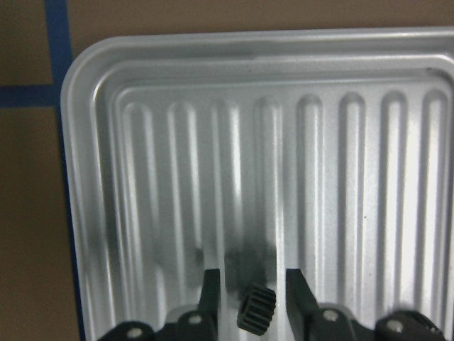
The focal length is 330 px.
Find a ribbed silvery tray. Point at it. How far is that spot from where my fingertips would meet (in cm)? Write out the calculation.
Where the fingertips would meet: at (253, 291), depth: about 16.0 cm
Ribbed silvery tray: at (252, 155), depth: about 15.6 cm
Forward = object depth - fingertip depth = 15.6 - 16.0 = -0.4 cm
Right of the fingertips: about 0.0 cm
Down from the fingertips: about -6.6 cm
Straight-line distance = sqrt(forward^2 + right^2 + down^2) = sqrt((-0.4)^2 + 0.0^2 + (-6.6)^2) = 6.6 cm
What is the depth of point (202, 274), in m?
0.163
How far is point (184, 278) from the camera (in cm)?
16.3
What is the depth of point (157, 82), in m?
0.150
